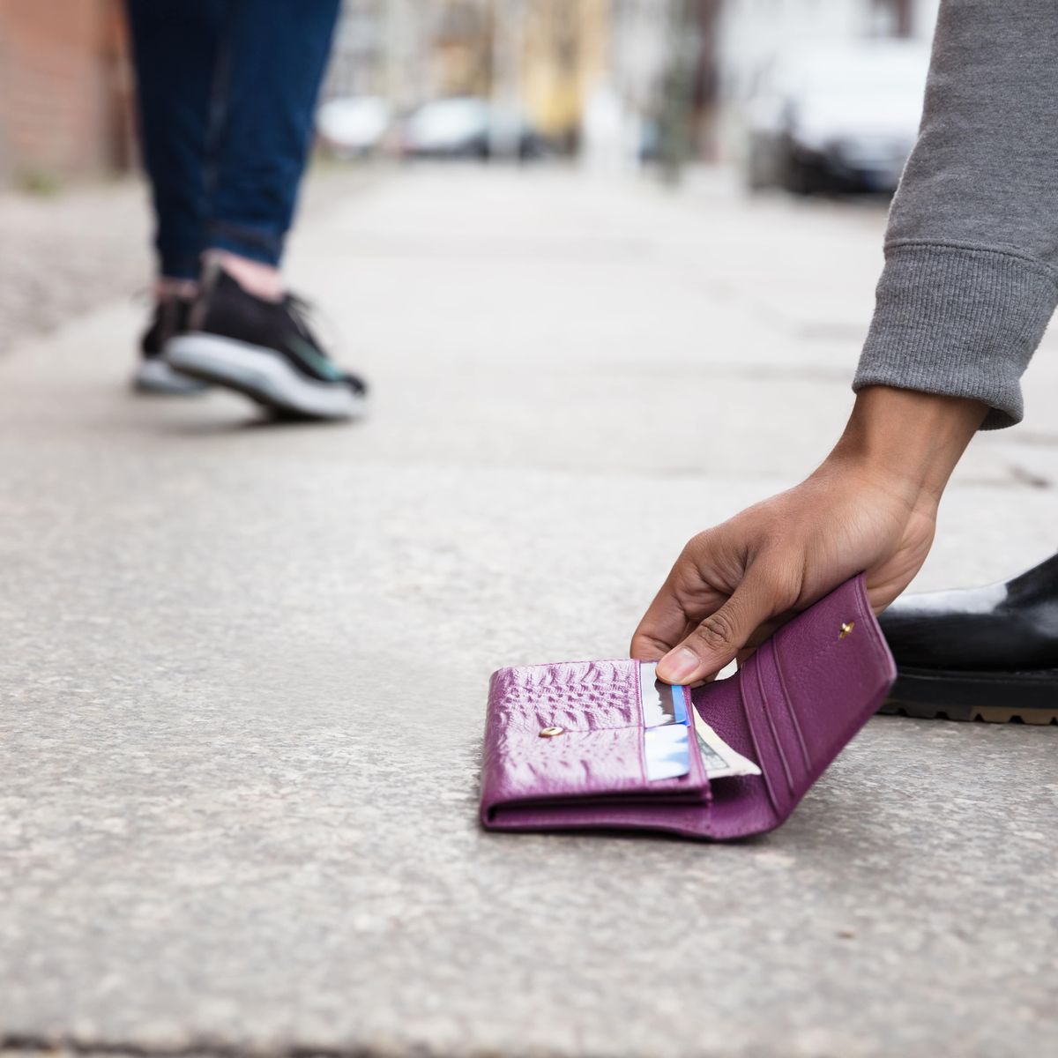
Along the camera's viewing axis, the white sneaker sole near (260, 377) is 8.6 ft out.
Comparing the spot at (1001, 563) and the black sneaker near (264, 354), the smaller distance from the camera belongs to the spot at (1001, 563).
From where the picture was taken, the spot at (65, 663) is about 5.8 ft away.
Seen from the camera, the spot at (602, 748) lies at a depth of 4.9 ft.
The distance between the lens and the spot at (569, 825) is 4.9 ft.
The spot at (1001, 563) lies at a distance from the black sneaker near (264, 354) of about 3.0 ft.
